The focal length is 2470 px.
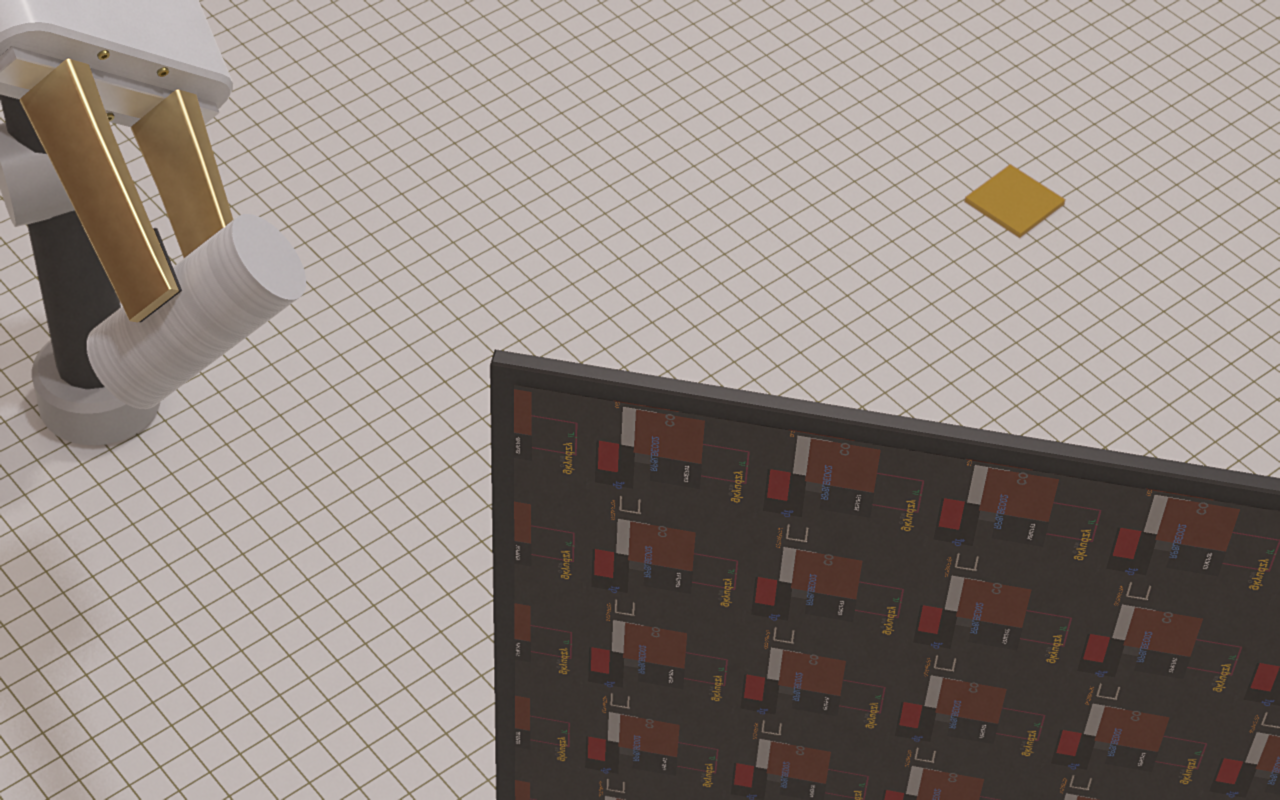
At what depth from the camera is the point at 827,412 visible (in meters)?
0.877

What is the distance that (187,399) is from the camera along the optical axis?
4.694 ft

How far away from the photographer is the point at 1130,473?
2.842ft

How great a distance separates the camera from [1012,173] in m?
1.578

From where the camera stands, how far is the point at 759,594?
0.955 metres

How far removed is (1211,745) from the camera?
0.971 metres

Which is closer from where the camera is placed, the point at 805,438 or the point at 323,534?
the point at 805,438

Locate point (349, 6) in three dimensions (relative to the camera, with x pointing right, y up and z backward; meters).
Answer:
(-0.197, 0.267, -1.674)

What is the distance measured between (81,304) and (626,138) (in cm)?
40.8

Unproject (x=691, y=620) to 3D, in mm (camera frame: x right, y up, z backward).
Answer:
(20, -87, -975)

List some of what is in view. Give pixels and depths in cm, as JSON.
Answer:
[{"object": "cylinder", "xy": [200, 314], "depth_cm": 93.3}]

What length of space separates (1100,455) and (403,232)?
0.740 metres

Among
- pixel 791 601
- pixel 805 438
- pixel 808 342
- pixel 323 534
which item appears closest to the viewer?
pixel 805 438

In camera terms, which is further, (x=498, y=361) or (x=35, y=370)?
(x=35, y=370)

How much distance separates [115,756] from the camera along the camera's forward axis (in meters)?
1.265

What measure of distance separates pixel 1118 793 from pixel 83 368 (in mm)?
648

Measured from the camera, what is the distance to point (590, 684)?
102.0 cm

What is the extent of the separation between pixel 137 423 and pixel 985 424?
48.8 cm
